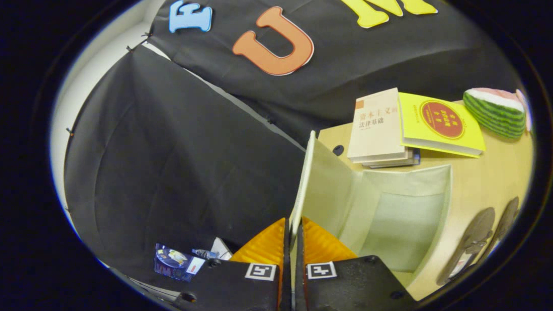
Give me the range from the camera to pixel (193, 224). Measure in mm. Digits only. 870
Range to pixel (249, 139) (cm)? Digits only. 91.1
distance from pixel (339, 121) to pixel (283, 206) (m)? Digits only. 0.705
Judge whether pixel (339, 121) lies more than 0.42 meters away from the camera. Yes
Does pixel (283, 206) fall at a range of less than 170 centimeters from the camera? Yes
